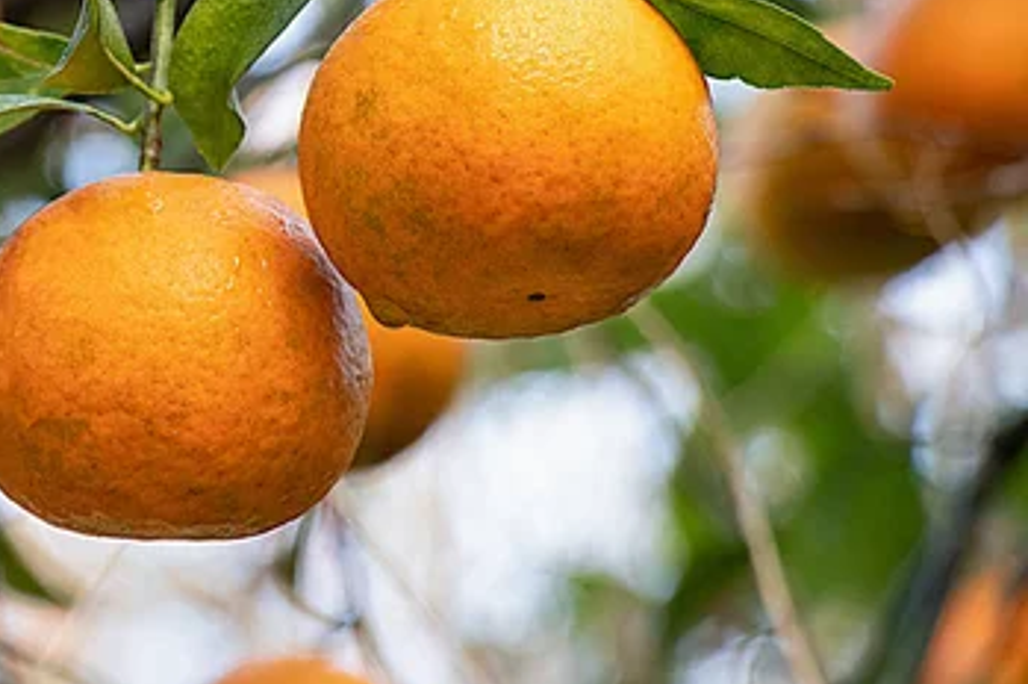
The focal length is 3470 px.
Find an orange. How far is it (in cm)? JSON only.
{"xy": [163, 364], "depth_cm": 56.1}
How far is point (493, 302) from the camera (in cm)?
55.5
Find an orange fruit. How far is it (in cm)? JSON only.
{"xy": [508, 148], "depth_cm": 54.2}
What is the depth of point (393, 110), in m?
0.548
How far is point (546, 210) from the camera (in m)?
0.542
